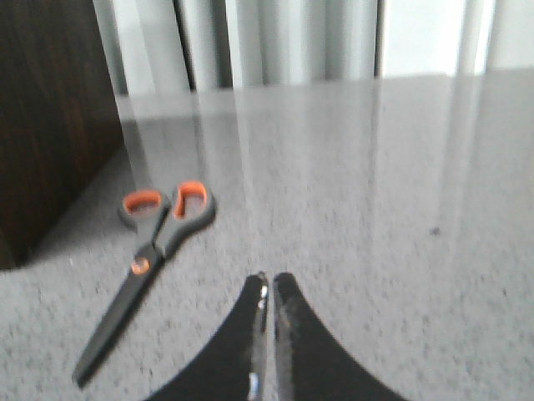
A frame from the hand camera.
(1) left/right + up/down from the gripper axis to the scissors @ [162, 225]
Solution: Left: 80 mm, down: 62 mm.
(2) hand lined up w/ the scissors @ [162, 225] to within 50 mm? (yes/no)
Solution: No.
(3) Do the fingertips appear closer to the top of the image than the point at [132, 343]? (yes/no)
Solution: Yes.
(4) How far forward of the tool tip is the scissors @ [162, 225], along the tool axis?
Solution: Approx. 185 mm.
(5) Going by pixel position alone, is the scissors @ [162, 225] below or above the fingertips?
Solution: Above.
